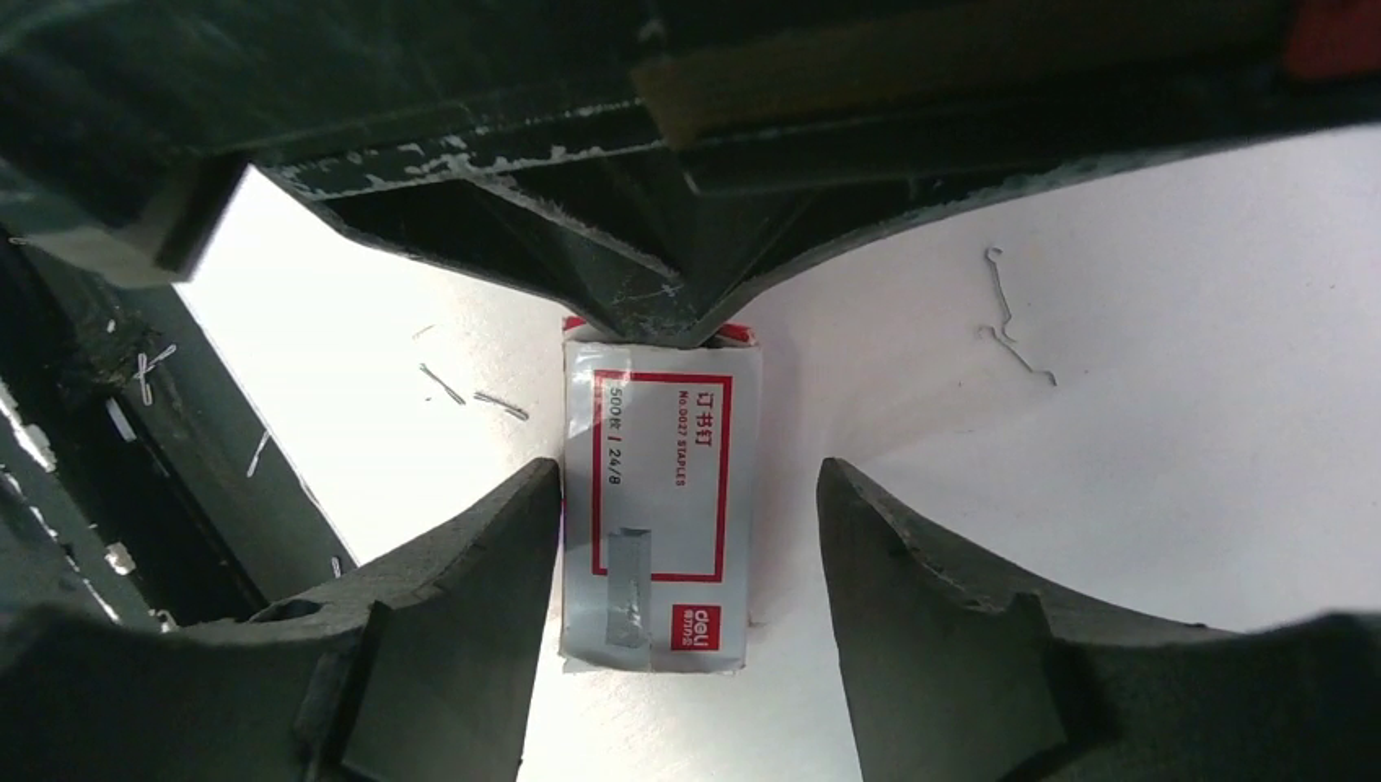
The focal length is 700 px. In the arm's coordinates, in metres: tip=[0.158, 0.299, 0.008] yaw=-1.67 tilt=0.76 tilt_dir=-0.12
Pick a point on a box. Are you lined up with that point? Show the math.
Box: at (658, 403)
Spot straight below the gripper: (687, 471)
Gap right in the image ≈ -0.006 m
Gap up in the image ≈ 0.017 m
Image right, in the arm's axes = (cos(yaw), sin(yaw)) = (cos(-1.67), sin(-1.67)) = (-0.099, -0.995)
Image up, in the arm's axes = (-sin(yaw), cos(yaw)) = (0.995, -0.099)
Move = gap right * image right + gap up * image up = -0.006 * (-0.099, -0.995) + 0.017 * (0.995, -0.099) = (0.018, 0.004) m
Target = tip + move = (0.158, 0.299) + (0.018, 0.004) = (0.176, 0.303) m
Distance to move = sqrt(0.018^2 + 0.004^2) = 0.018 m
Lined up (within 0.02 m)? 0.018 < 0.02, so yes
